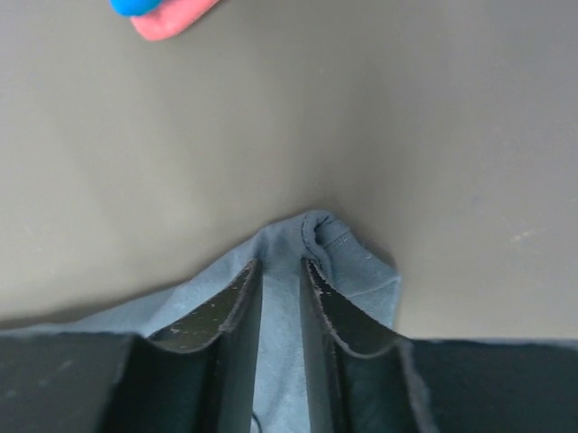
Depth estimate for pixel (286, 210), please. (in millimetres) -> The depth is 147 millimetres.
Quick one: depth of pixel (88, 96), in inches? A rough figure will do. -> The depth is 6 inches.
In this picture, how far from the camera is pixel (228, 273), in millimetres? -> Close to 163 millimetres.
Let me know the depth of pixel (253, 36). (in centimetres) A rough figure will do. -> 13 centimetres.
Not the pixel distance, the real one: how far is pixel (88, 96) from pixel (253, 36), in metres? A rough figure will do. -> About 0.09 metres.
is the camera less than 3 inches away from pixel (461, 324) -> no
